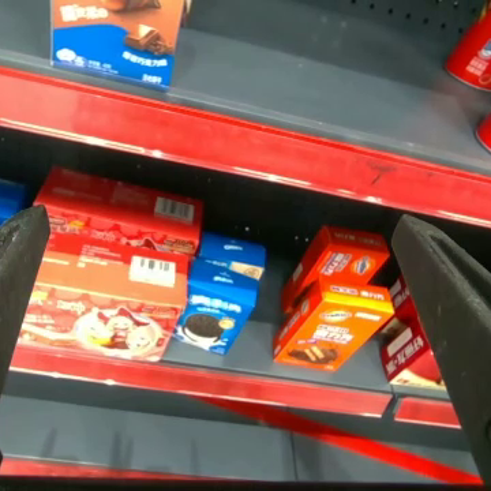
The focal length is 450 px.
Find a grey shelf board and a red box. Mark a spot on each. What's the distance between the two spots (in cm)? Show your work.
Grey shelf board: at (302, 67), depth ≈ 42.2 cm
Red box: at (101, 209), depth ≈ 63.5 cm
Gap across the image ≈ 25.7 cm
Depth gap = 63.5 - 42.2 = 21.3 cm
Straight-line distance = sqrt(gap across the image^2 + depth gap^2) = sqrt(25.7^2 + 21.3^2) = 33.4 cm
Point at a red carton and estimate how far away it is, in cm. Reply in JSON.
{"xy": [344, 258], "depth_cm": 66.5}
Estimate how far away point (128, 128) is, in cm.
35.2
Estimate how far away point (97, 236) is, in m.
0.636
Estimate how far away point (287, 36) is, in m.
0.462
